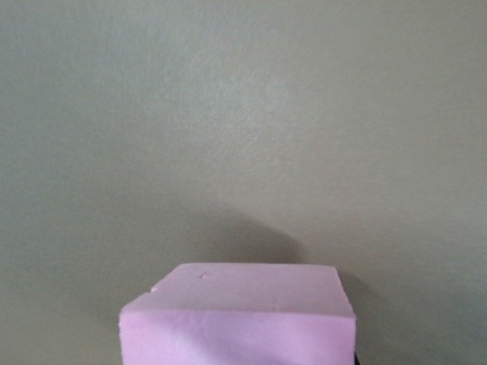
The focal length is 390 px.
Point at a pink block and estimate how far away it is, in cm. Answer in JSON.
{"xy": [238, 350], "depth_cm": 10.5}
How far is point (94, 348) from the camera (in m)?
0.198
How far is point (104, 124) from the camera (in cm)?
18.8
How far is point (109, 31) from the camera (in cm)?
18.4
